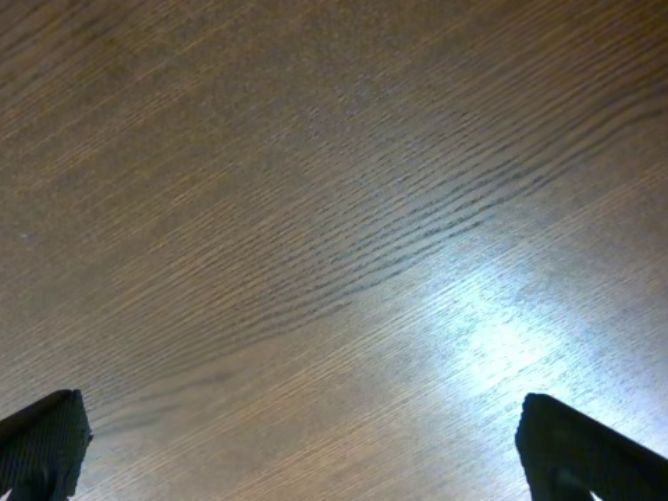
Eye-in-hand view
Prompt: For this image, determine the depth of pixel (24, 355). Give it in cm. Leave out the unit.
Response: 22.1

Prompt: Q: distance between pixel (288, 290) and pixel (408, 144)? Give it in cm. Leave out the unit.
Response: 9.6

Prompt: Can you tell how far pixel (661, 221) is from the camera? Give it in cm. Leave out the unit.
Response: 26.9

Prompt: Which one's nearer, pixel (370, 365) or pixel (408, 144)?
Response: pixel (408, 144)

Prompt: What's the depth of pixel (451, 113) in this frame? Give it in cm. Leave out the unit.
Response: 22.4

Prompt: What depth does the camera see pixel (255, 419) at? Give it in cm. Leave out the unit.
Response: 26.0

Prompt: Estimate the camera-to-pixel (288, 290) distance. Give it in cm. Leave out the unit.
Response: 23.8

